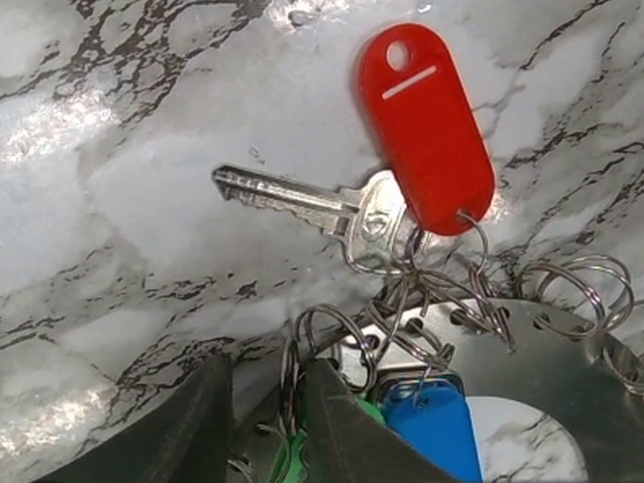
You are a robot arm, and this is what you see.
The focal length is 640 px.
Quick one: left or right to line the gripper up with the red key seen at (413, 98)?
Right

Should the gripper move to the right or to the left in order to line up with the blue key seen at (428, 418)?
Right

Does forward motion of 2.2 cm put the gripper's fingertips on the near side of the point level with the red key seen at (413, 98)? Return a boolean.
True

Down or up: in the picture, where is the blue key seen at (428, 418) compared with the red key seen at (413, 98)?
Down

